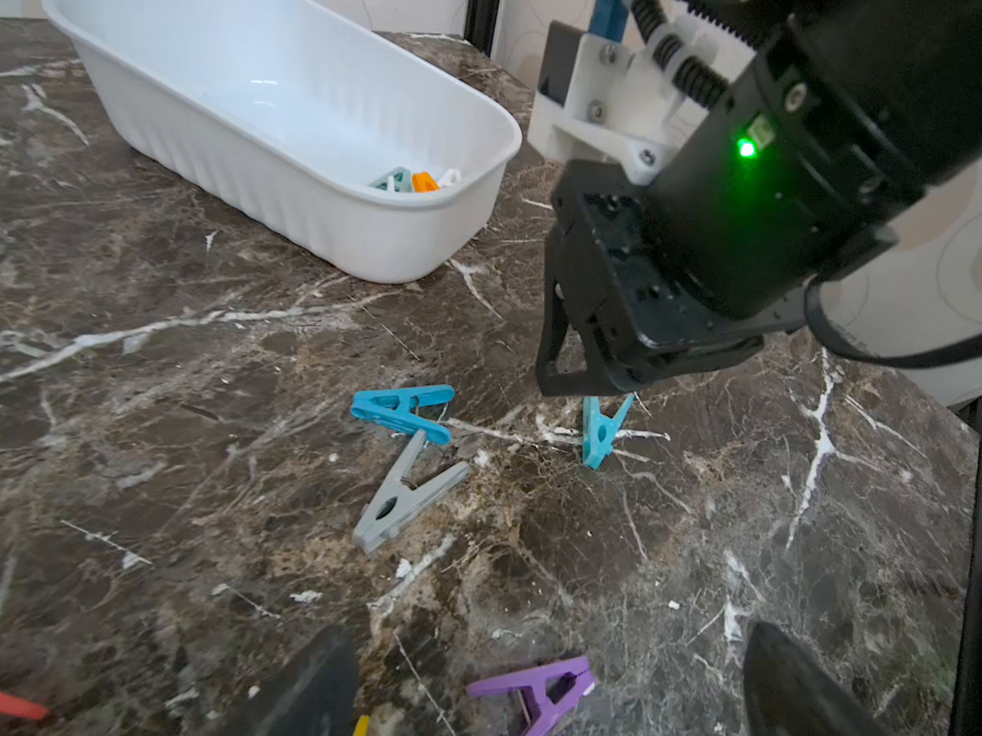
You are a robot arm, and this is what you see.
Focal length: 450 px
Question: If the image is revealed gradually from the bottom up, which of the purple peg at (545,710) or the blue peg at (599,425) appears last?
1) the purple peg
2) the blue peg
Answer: 2

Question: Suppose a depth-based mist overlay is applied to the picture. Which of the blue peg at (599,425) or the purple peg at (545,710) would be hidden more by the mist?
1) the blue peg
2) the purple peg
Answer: 1

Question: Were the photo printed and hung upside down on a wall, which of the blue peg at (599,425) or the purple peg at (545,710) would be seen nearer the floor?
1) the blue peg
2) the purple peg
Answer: 1

